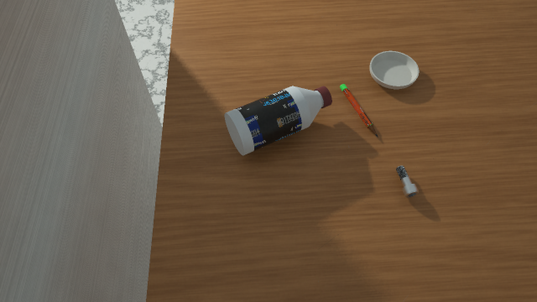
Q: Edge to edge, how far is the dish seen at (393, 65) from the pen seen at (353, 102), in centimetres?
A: 5
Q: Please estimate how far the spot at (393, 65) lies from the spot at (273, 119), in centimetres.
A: 26
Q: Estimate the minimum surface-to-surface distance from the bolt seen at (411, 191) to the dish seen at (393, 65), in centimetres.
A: 14
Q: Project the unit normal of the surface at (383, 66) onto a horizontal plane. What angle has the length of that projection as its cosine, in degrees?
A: 90
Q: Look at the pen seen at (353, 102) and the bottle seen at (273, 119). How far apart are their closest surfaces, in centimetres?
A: 4
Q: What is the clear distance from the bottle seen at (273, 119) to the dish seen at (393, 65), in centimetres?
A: 10
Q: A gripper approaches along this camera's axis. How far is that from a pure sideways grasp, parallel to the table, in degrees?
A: 57
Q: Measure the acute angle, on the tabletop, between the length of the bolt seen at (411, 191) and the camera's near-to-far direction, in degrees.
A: 12
